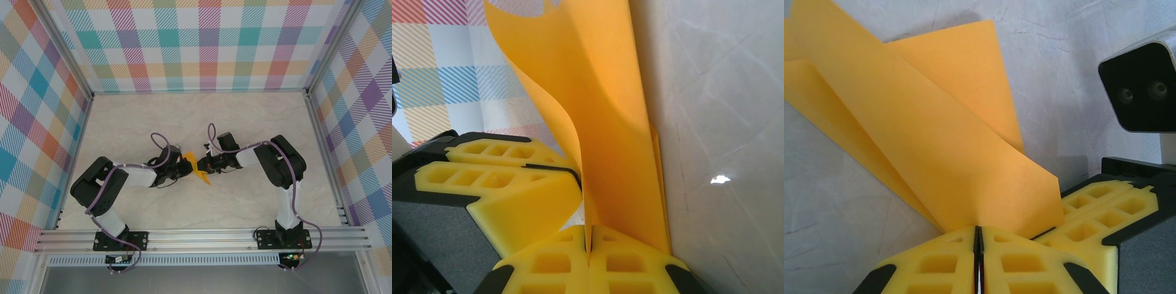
Comparing point (x=849, y=89) and the table near (x=1090, y=36), the more distant object is the table near (x=1090, y=36).
Comparing point (x=969, y=200) and point (x=803, y=150), the more distant object is point (x=969, y=200).
Comparing point (x=1114, y=61) and point (x=995, y=258), the more distant object is point (x=1114, y=61).
In this image, the depth of the paper near (x=937, y=141) is roughly 7.7 centimetres.
